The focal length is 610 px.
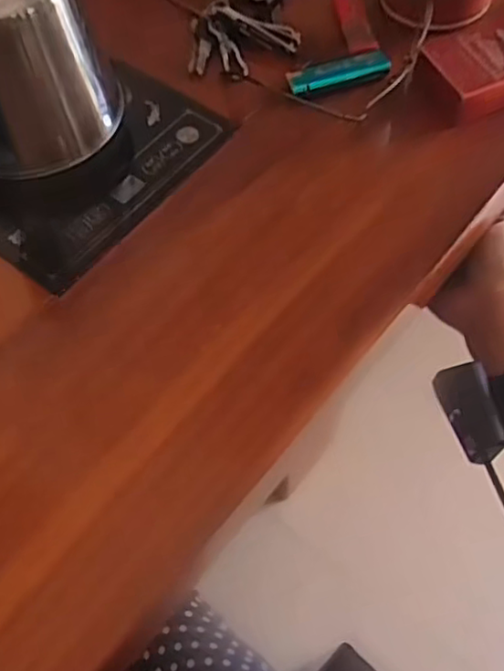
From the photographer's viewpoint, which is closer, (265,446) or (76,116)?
(265,446)

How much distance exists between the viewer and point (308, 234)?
1.381 ft

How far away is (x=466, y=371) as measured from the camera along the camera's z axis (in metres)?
0.427

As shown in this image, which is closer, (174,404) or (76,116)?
(174,404)

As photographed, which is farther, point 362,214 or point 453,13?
point 453,13

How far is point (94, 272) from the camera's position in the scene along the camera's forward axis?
403 mm

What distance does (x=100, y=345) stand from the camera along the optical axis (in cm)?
37.5

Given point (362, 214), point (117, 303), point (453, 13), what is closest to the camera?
point (117, 303)

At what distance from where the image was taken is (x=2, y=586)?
294mm

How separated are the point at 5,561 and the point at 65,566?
3.1cm

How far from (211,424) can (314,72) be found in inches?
11.24

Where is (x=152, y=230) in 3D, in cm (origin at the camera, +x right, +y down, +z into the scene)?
(-6.6, -6.5, 41.4)

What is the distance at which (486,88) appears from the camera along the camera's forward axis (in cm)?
45.4

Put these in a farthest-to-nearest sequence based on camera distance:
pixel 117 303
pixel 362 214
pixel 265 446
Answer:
1. pixel 362 214
2. pixel 117 303
3. pixel 265 446

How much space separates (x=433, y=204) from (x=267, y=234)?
0.111m

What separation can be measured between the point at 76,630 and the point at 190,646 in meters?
0.210

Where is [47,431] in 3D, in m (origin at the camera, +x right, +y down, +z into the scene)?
(-0.120, 0.058, 0.344)

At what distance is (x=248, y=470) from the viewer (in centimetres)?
34.3

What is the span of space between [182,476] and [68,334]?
117 mm

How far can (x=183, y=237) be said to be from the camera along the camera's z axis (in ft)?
1.353

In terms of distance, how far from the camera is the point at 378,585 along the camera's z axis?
2.757ft

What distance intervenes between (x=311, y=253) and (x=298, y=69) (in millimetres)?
168

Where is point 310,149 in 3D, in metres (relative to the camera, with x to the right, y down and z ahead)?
(0.041, -0.129, 0.468)
